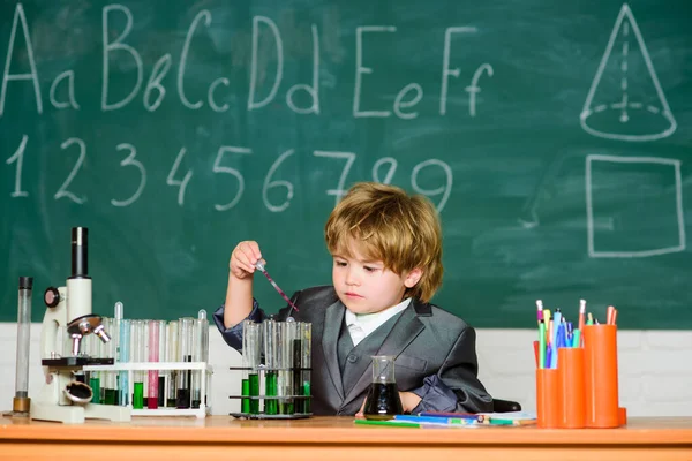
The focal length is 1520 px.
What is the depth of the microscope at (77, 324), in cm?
232.2
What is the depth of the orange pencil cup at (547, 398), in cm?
216.8
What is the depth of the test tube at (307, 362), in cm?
238.4
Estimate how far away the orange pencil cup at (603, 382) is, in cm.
217.3
